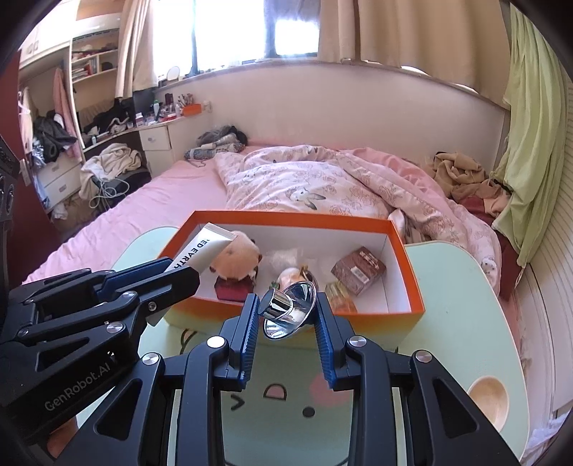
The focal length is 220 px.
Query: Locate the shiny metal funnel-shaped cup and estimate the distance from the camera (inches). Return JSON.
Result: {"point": [288, 310], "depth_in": 4}
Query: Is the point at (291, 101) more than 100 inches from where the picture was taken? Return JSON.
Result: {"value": false}
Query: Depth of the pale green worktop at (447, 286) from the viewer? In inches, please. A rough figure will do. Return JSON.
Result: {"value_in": 9}
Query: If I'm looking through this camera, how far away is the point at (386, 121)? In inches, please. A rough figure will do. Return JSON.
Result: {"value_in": 38}
